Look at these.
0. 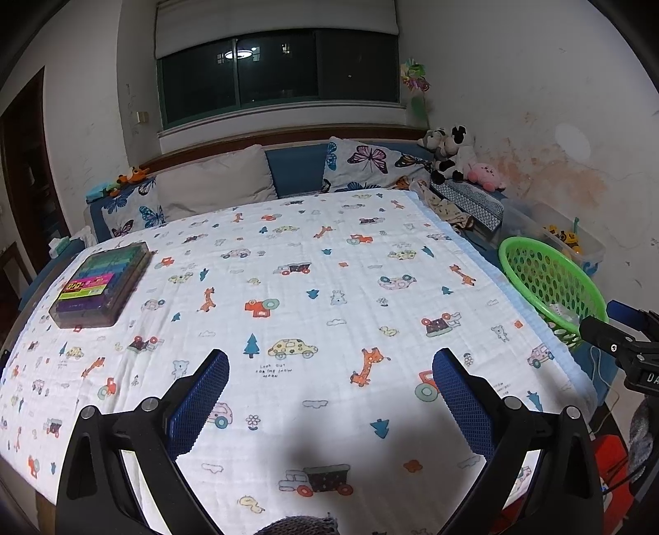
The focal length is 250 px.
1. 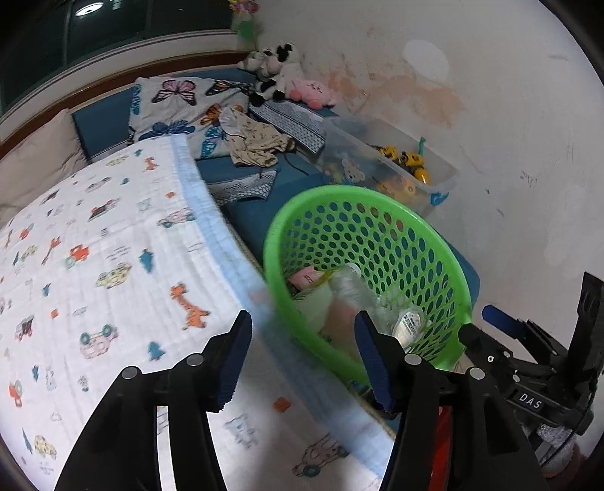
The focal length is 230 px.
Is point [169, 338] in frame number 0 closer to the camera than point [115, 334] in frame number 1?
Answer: no
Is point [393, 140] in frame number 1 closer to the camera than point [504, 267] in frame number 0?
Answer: no
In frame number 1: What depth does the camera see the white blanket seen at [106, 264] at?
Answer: about 194 mm
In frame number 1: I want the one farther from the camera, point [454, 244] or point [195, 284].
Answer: point [454, 244]
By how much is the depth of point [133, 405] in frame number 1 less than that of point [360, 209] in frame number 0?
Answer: 505 mm
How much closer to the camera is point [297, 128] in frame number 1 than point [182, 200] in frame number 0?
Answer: 150 mm
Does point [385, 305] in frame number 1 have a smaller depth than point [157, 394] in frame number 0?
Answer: no
